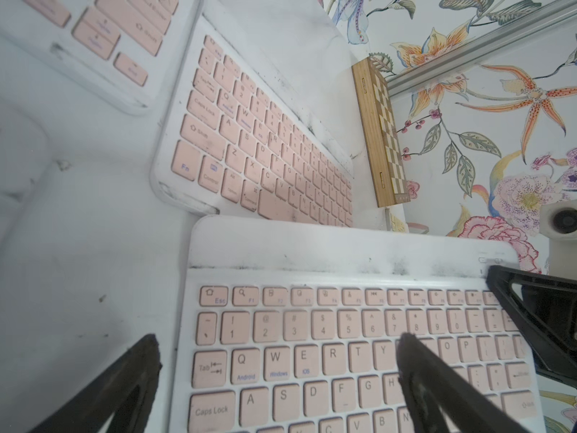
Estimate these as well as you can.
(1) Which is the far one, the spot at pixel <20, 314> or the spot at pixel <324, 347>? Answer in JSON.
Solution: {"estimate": "spot at pixel <324, 347>"}
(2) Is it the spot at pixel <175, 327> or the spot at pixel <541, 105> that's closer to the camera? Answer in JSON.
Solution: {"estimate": "spot at pixel <175, 327>"}
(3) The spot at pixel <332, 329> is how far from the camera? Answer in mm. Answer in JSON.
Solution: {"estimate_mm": 136}
